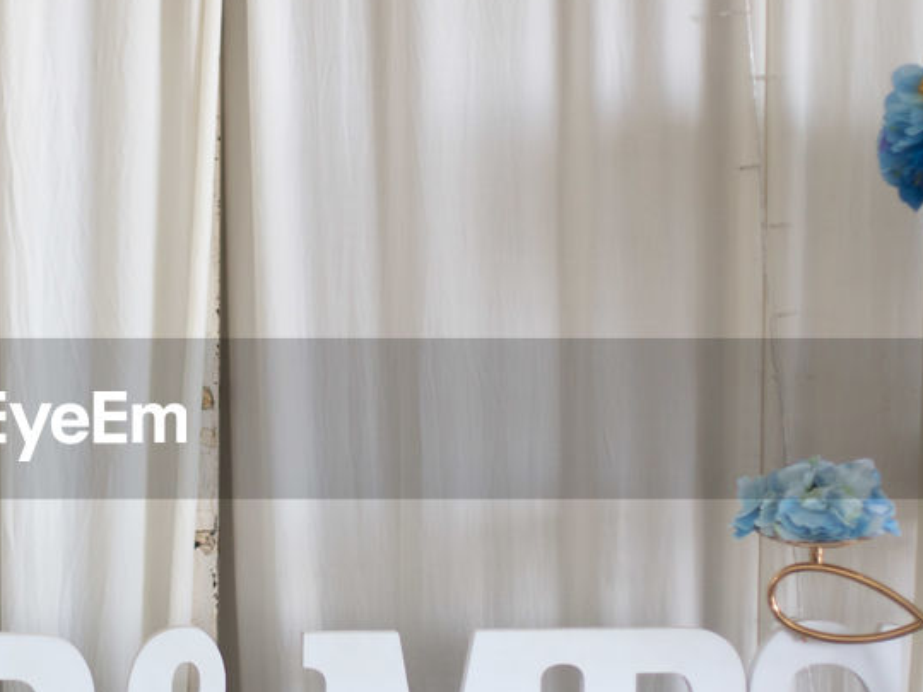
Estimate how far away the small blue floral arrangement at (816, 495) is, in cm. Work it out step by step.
Edges: (738, 501), (894, 505)
Real size: about 15.6 cm
Size in pixels = sqrt((894 - 738)^2 + (505 - 501)^2) = 156 px
Focal length: about 1550 px
Depth = focal length * real size / size in pixels = 1550 * 15.6 / 156 = 155.0 cm
